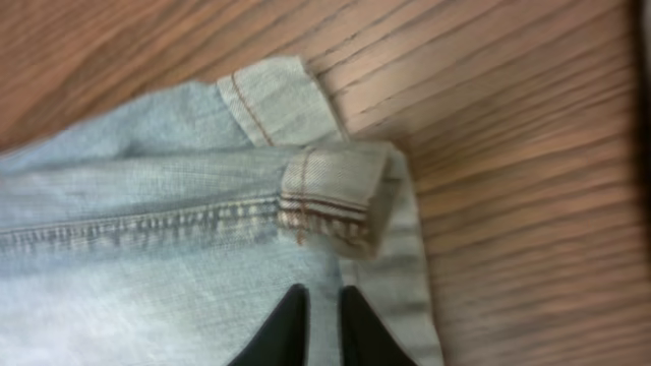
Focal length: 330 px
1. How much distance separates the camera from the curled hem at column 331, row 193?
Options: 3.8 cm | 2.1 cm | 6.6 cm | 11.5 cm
11.5 cm
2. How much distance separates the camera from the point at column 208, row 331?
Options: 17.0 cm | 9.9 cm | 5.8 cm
17.0 cm
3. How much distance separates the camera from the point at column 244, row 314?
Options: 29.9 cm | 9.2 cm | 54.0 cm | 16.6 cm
16.6 cm
